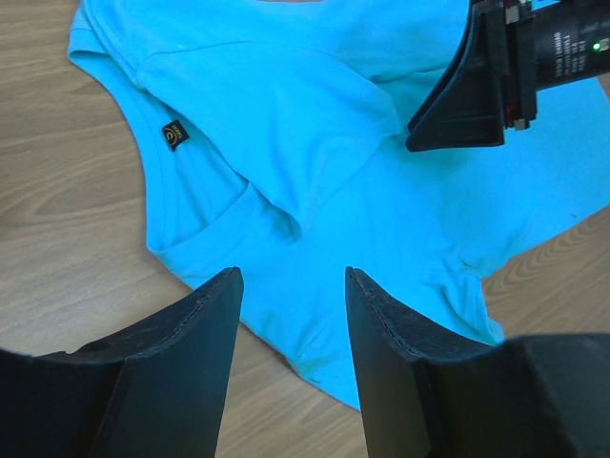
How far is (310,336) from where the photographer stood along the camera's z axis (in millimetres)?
285

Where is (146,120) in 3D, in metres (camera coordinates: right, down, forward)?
(-0.120, -0.084, 0.275)

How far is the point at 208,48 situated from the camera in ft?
0.962

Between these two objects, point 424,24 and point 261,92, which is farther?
point 424,24

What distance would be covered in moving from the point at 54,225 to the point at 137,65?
0.129m

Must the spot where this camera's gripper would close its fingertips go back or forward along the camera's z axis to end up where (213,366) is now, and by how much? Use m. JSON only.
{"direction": "back", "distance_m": 0.044}

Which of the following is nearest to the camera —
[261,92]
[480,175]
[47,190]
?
[47,190]

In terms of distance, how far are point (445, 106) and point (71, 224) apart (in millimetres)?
289

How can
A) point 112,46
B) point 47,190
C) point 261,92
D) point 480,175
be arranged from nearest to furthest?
point 47,190
point 112,46
point 261,92
point 480,175

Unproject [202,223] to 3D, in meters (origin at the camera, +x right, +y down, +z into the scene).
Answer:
(-0.078, -0.008, 0.278)

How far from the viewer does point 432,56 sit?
1.316ft

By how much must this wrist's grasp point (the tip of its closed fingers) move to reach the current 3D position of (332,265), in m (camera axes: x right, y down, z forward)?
(0.026, 0.010, 0.161)

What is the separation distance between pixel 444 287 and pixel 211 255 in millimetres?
215

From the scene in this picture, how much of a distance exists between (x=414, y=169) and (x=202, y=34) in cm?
22.3

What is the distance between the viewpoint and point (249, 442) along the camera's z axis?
26.3cm

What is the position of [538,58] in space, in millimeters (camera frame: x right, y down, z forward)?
(161, -123, 258)

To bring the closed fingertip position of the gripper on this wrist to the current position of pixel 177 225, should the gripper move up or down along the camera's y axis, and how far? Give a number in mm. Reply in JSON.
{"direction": "up", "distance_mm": 23}

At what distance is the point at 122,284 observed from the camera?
0.252 metres

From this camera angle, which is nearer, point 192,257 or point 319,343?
point 192,257

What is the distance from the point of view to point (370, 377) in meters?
0.093

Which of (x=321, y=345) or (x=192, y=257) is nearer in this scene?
(x=192, y=257)

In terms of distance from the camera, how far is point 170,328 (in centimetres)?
8.5

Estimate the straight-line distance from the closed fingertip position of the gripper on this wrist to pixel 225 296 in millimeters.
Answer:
37

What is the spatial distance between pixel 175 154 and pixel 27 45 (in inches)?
4.80

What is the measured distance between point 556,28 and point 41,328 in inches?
15.32

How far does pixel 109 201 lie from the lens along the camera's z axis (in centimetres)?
25.9

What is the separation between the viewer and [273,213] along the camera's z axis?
29.8 cm
